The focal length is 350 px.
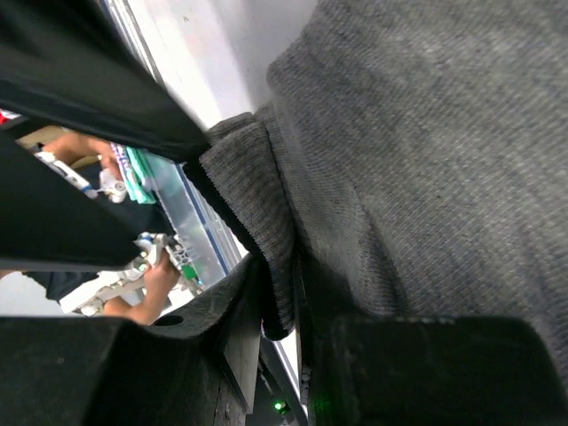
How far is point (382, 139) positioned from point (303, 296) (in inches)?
1.87

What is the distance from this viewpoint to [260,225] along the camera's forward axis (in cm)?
12.3

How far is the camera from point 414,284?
7.8 centimetres

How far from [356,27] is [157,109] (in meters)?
0.047

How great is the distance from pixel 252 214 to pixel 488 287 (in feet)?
0.250

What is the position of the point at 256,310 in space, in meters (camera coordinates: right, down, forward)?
(-0.013, 0.037, 0.129)

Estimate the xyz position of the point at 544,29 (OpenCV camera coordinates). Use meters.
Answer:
(0.034, -0.024, 0.046)

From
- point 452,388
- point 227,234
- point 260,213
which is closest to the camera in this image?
point 452,388

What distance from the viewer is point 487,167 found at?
60 millimetres

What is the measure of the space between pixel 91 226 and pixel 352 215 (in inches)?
3.29

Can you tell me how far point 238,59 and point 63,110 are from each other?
8.0 cm

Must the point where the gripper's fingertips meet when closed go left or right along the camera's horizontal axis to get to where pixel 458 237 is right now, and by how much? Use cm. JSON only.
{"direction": "right", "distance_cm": 3.9}

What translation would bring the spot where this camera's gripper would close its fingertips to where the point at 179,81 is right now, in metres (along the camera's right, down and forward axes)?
(-0.066, -0.102, 0.074)

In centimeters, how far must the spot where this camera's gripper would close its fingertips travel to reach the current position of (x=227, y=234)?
15.7

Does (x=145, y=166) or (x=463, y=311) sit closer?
(x=463, y=311)

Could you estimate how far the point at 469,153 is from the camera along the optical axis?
0.062m

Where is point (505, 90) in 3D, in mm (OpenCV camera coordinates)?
(33, -19, 53)

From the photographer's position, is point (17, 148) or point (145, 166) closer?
point (17, 148)

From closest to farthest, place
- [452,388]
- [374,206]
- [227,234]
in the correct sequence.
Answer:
1. [452,388]
2. [374,206]
3. [227,234]

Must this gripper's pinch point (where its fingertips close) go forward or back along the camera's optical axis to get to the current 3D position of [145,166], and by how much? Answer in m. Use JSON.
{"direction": "forward", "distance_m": 0.477}

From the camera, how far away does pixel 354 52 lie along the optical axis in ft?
0.236

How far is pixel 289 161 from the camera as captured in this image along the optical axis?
0.122 metres

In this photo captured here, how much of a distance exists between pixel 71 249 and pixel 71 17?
0.062 m

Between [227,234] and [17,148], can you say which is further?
[227,234]

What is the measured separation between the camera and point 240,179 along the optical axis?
0.120m

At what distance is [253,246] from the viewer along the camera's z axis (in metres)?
0.124

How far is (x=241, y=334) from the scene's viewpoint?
0.099 metres
